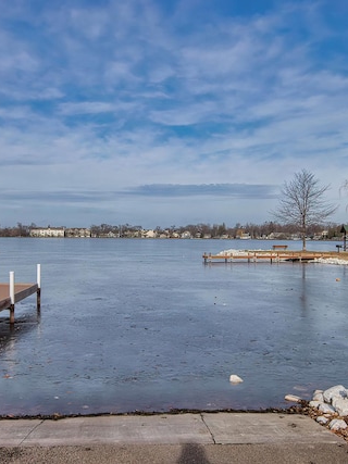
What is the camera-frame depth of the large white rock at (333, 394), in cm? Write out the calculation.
Edge pixels: (323, 398), (345, 387)
Actual size across the line of sight ≈ 31.9 cm
Size in the image = √((345 − 323)² + (398 − 387)²) = 25 px
Focal length ≈ 480 px
Depth = focal length × actual size ÷ size in the image = 480 × 31.9 ÷ 25 = 612.5 cm
